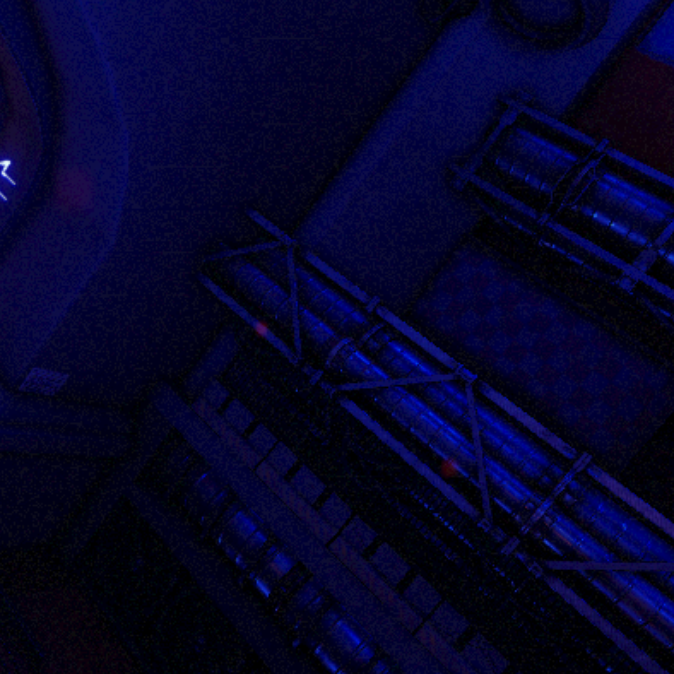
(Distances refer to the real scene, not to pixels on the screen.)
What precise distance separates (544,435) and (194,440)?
27.9ft

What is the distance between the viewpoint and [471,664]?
10353 mm

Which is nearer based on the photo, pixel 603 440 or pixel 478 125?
pixel 603 440

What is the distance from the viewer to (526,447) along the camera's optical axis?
10.7m

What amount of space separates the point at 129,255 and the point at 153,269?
0.76 meters

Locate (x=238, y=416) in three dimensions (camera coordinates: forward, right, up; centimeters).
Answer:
(1365, -246, -204)

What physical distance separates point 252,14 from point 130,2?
2.44 metres

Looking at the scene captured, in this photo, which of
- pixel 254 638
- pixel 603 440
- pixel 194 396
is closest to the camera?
pixel 254 638

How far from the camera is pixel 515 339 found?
1488 cm

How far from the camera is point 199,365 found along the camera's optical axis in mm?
15375

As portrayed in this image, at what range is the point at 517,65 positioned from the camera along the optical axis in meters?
15.2

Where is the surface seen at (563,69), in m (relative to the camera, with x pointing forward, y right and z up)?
(15.59, 6.18, 7.19)

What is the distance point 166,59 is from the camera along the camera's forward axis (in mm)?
9949

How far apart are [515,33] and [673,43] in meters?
7.05

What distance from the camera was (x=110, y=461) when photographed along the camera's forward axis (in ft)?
47.2

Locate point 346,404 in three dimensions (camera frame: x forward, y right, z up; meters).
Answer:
(11.19, 0.21, -1.43)

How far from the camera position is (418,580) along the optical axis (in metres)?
11.1

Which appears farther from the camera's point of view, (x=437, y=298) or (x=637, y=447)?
(x=437, y=298)

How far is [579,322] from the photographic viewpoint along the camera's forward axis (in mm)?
14402

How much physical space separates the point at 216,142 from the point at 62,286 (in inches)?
171

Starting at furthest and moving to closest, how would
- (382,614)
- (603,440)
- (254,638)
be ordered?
(603,440)
(254,638)
(382,614)

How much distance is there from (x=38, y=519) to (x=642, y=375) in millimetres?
15669

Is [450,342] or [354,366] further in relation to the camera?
[450,342]
